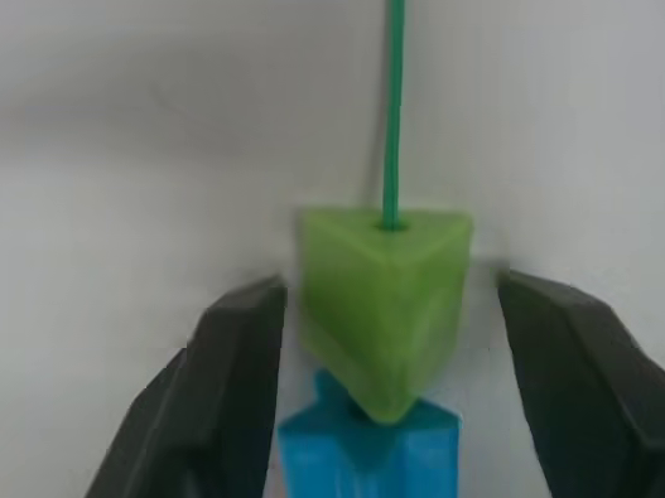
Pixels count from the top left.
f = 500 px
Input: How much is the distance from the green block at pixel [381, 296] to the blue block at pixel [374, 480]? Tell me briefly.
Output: Around 3.2 centimeters, point to point.
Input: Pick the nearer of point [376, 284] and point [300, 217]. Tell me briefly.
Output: That would be point [376, 284].
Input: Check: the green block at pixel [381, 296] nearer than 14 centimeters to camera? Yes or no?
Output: yes
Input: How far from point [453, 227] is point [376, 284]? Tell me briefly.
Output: About 2.0 centimeters.
